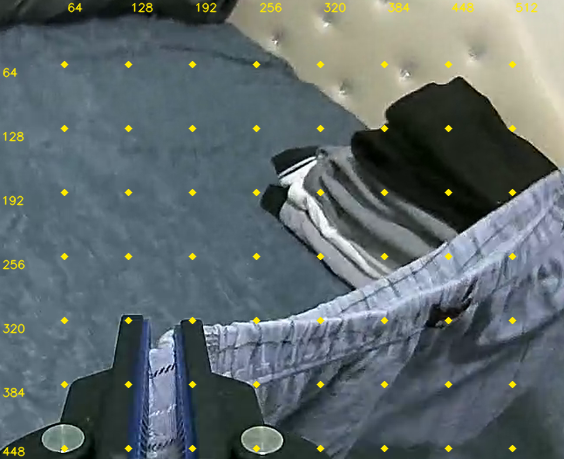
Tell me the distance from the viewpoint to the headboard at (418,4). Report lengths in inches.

Approx. 33 in.

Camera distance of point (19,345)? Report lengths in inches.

Approx. 18 in.

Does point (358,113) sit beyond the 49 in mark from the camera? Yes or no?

No.

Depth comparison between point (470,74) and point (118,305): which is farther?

Point (470,74).

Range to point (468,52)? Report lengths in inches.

Approx. 32 in.

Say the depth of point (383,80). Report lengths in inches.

Approx. 37 in.

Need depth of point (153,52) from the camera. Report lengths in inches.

Approx. 37 in.

